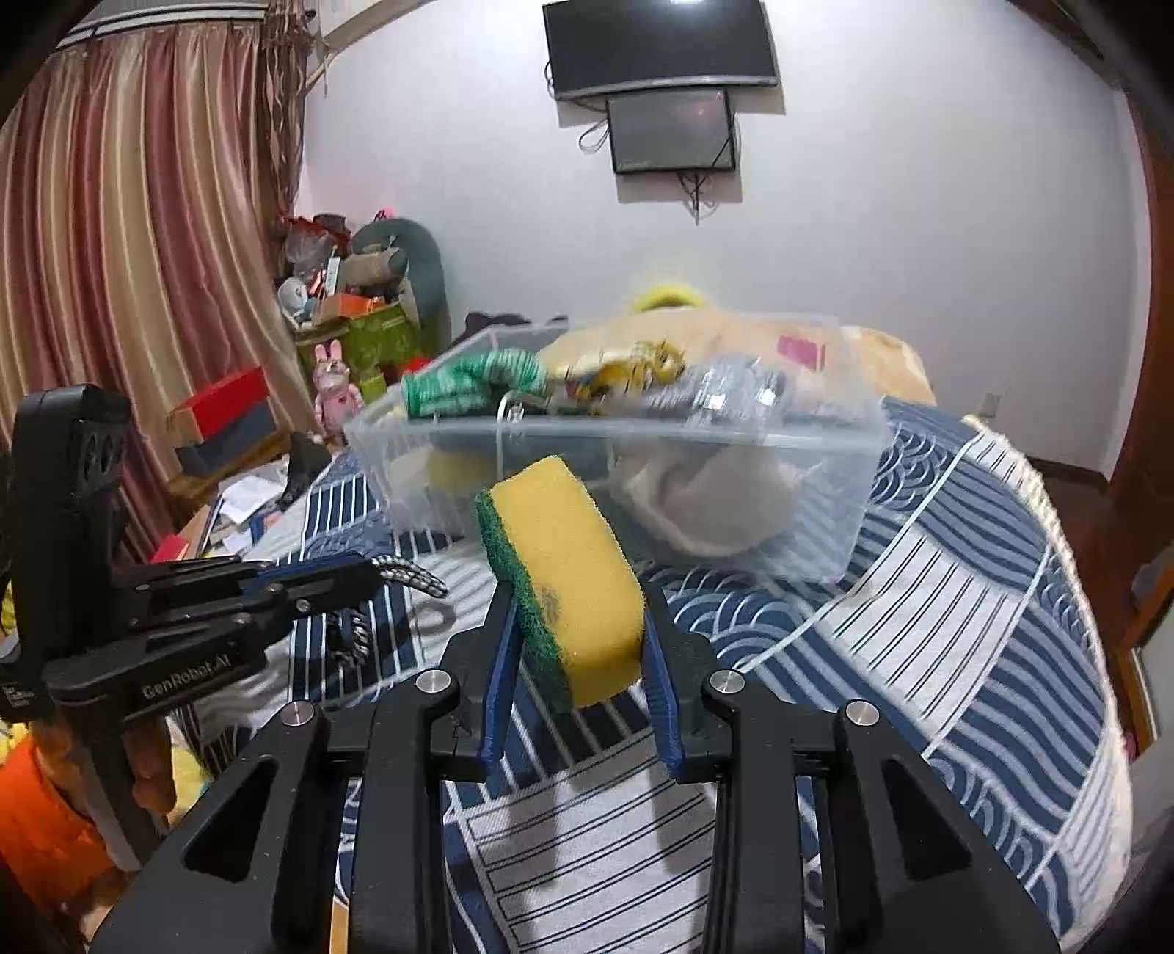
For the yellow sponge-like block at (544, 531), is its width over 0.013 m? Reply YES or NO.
YES
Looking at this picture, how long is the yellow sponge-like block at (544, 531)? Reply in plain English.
Somewhere around 0.07 m.
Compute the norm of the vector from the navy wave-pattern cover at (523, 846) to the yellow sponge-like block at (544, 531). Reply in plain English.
Looks like 0.10 m.
